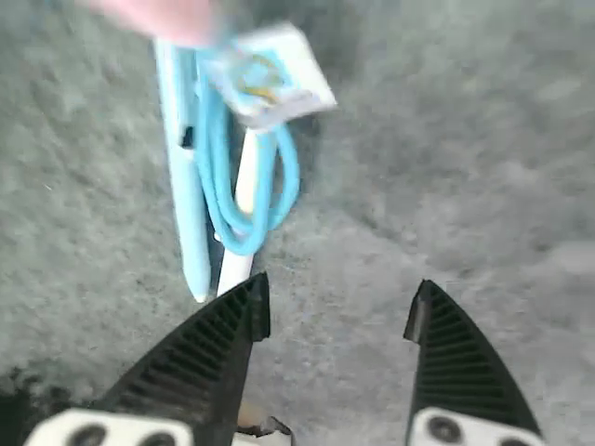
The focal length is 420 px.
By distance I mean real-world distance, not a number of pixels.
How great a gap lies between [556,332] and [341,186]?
0.409ft

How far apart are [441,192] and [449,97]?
0.119 feet

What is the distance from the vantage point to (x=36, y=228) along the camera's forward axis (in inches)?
7.01

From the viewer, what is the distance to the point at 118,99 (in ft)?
0.496

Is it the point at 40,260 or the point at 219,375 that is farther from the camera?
the point at 40,260

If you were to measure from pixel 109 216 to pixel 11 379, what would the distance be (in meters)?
0.124

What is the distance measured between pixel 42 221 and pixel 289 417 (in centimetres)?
15.6

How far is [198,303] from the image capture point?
7.70 inches

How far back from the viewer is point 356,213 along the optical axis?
6.66 inches

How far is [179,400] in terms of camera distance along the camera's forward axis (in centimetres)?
8.2

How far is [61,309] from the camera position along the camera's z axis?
0.200 m

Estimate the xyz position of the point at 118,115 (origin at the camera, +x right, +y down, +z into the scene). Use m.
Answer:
(-0.069, -0.039, 0.154)

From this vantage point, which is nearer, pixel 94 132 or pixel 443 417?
pixel 443 417

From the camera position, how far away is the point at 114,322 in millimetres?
203

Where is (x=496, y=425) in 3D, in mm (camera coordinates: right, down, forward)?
(35, 37, 77)

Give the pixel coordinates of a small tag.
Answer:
(270,74)

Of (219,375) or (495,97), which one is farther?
(495,97)

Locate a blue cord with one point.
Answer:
(244,243)

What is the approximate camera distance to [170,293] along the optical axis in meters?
0.193
